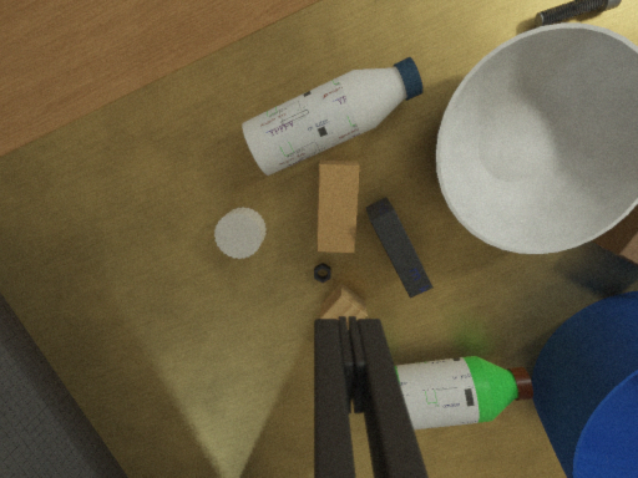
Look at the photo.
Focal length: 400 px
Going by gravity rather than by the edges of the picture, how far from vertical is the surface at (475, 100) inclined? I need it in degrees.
46°.

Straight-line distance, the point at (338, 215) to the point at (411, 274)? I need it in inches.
3.1 in.

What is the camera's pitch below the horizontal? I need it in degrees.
73°.

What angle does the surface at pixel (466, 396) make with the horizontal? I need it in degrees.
28°.

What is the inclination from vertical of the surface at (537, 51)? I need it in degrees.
31°.

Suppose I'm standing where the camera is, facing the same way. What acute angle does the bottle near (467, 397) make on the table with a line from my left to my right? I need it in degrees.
10°.

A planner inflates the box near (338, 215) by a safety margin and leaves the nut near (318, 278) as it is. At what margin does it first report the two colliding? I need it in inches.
0.9 in.

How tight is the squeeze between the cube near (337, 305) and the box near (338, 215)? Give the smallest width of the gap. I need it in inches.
1.7 in.

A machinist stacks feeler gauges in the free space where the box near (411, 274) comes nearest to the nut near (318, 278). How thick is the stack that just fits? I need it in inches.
2.2 in.

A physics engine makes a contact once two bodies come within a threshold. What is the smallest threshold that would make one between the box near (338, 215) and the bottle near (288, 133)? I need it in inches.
0.3 in.

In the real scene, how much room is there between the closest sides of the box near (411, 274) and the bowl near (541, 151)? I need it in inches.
1.5 in.

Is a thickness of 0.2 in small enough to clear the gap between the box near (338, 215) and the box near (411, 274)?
Yes.

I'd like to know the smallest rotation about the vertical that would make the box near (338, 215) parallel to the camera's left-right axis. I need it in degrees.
88°.

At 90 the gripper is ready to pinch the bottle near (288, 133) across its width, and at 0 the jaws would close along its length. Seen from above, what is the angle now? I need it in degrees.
24°.

